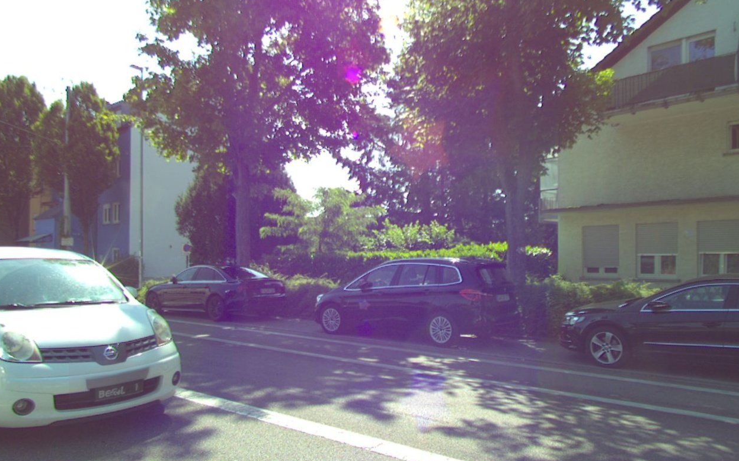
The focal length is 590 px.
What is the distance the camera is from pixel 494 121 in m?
12.9

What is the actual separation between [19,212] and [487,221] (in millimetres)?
31373

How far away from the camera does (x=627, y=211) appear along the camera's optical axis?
18990 millimetres

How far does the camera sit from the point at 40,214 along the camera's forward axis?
4285 centimetres

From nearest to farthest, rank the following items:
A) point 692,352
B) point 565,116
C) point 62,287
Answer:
point 62,287 < point 692,352 < point 565,116

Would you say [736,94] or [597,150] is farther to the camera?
[597,150]

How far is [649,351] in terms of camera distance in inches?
334

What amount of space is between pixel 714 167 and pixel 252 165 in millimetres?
14069

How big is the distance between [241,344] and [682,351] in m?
7.11

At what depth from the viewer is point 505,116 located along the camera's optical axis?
12451 mm

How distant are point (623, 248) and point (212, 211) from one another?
16.2 m

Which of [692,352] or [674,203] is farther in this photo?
[674,203]

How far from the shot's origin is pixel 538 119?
1190cm

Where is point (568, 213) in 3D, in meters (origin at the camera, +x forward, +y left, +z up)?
(19.67, -6.54, 0.55)

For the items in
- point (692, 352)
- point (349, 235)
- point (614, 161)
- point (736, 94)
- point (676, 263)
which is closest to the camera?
point (692, 352)

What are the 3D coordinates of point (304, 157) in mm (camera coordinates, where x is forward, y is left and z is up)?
(21079, 2312, 2513)

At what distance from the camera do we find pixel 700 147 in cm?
1762

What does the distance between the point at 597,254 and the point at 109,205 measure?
2844 cm

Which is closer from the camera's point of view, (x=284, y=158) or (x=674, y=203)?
(x=674, y=203)

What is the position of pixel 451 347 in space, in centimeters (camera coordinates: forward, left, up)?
(1066, -148, -205)

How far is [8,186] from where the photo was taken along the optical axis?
37043mm

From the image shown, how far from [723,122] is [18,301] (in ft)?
59.3

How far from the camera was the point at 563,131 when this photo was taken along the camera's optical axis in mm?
12106
